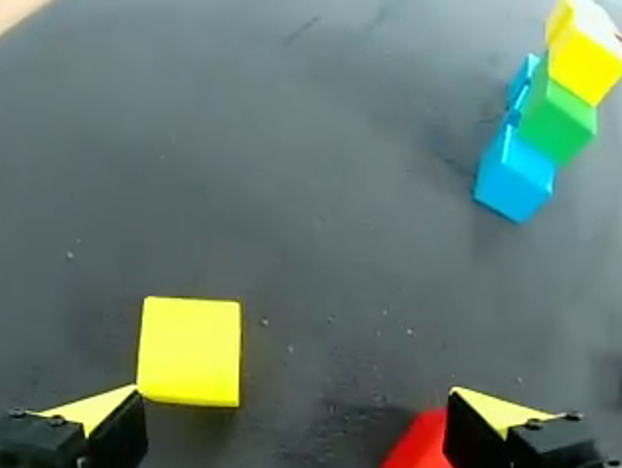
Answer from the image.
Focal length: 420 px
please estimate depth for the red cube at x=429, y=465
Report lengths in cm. Depth: 11.2 cm.
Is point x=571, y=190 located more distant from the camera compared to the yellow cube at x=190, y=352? yes
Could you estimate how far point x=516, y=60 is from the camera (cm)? It's roughly 27.2 cm from the lens.
